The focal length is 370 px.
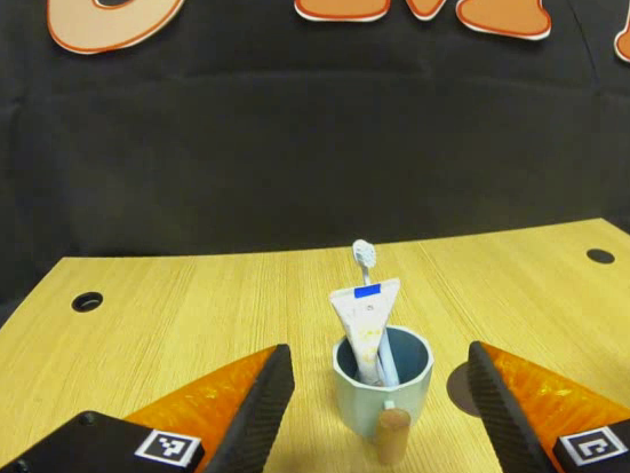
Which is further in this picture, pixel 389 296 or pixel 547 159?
pixel 547 159

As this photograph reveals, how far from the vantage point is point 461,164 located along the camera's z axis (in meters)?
0.54

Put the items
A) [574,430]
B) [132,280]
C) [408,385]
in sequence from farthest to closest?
[132,280] → [408,385] → [574,430]

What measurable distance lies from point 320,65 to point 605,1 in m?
0.51

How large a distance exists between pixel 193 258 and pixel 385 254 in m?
0.34

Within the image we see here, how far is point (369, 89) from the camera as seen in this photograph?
0.46 meters

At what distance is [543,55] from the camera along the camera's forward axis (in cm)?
41.7

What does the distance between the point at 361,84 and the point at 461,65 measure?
15.1 centimetres

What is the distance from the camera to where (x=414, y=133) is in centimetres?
50.4

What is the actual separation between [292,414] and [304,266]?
30.6 cm

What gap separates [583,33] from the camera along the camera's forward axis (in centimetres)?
38.4

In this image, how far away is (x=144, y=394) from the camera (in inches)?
13.61

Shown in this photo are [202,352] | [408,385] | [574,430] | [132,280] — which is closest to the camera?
[574,430]

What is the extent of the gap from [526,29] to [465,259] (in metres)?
0.44

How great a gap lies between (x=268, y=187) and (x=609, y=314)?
56.5cm

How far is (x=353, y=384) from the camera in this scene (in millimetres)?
249

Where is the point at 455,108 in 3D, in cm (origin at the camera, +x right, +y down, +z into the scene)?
(20.3, -21.5, 47.9)

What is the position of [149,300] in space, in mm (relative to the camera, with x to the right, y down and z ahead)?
(-259, 115, 520)

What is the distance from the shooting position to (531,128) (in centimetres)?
49.5

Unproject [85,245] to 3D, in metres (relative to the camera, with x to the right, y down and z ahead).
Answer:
(-0.451, 0.031, 0.611)

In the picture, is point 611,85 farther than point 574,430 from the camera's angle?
Yes

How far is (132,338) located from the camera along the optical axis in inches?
17.29

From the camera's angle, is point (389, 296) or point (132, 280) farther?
point (132, 280)
